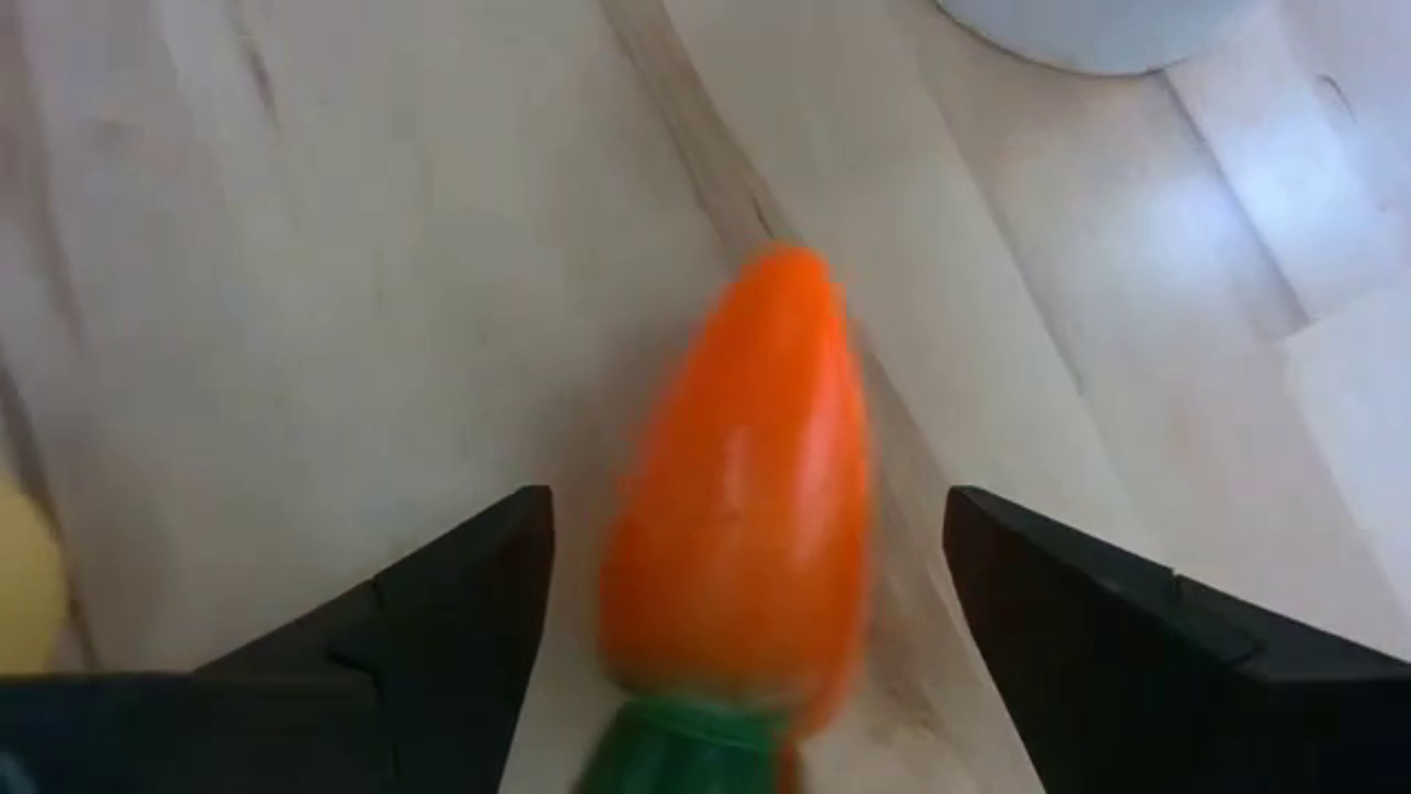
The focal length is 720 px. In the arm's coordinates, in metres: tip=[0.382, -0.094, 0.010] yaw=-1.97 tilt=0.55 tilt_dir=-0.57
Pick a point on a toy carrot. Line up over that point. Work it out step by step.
Toy carrot: pixel (746, 530)
Spot straight below the gripper: (773, 518)
Offset right in the picture ~ -0.006 m
Offset up in the picture ~ -0.001 m
Picture right, in the arm's axes = (cos(yaw), sin(yaw)) = (cos(-1.97), sin(-1.97)) = (-0.389, -0.921)
Picture up, in the arm's axes = (-sin(yaw), cos(yaw)) = (0.921, -0.389)
Move = offset right * picture right + offset up * picture up = -0.006 * (-0.389, -0.921) + (-0.001) * (0.921, -0.389) = (0.001, 0.006) m
Target = tip + move = (0.382, -0.094) + (0.001, 0.006) = (0.383, -0.088) m
Distance to move = sqrt(0.001**2 + 0.006**2) = 0.006 m
Already lined up (within 0.02 m)? 0.006 < 0.02, so yes
